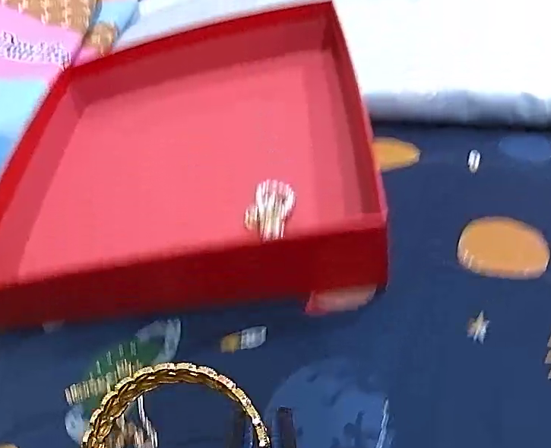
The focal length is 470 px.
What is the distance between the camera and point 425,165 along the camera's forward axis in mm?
295

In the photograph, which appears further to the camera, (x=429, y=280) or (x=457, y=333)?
(x=429, y=280)

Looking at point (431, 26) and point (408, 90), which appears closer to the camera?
point (408, 90)

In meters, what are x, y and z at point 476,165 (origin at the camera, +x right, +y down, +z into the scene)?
(0.130, -0.042, 0.287)

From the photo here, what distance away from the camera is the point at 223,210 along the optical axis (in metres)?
0.278

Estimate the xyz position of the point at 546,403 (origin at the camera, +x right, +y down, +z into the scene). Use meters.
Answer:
(0.108, 0.066, 0.154)

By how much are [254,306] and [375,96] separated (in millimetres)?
192

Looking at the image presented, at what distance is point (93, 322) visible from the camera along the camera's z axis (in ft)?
0.792

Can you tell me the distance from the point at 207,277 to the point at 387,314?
83mm

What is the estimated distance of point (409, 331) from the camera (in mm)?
195

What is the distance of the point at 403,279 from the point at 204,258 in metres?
0.096

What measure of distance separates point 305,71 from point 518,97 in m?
0.163

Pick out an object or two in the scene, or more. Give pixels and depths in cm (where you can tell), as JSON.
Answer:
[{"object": "gold bracelet", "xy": [135, 384]}, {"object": "red tray", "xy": [178, 286], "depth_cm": 21.7}]

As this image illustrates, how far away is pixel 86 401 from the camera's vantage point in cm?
19.8

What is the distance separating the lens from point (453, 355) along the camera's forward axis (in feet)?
0.595

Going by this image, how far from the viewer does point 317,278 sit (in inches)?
8.40

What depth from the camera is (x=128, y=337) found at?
0.742 feet
